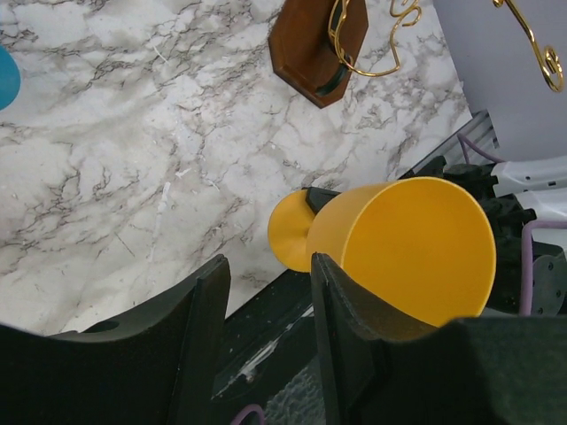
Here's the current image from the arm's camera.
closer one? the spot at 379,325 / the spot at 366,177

The spot at 379,325.

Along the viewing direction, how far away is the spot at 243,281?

17 inches.

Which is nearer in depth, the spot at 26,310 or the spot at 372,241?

The spot at 372,241.

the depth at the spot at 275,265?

18 inches.

